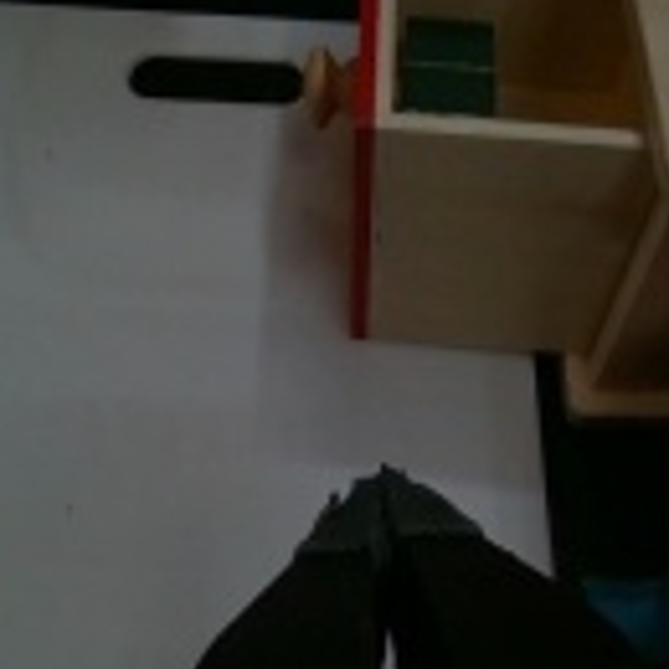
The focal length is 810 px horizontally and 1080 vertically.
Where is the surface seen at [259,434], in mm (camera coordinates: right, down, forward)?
(-30, 30, 322)

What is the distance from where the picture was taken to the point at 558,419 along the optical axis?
1.096 feet

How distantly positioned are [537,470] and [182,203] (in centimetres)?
18.0

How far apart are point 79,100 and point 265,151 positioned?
3.62 inches

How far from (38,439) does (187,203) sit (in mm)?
106

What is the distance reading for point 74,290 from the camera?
34.7 centimetres

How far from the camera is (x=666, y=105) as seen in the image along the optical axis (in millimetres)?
254

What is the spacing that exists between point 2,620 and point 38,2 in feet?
0.823

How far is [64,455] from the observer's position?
1.027 feet

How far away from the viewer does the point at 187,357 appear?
0.335 m

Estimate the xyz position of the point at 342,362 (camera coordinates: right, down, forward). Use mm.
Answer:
(3, 9, 339)

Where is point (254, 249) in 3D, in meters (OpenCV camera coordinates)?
(-0.035, -0.028, 0.362)

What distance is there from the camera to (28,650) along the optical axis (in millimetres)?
279

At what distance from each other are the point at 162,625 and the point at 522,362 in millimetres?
168

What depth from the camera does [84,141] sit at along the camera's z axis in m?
0.384

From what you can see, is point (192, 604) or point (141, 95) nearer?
point (192, 604)

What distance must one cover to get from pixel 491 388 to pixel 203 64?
0.191m

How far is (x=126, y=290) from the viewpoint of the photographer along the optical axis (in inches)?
13.71

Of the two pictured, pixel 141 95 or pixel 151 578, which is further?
pixel 141 95

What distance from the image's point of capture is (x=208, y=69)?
41.0 cm
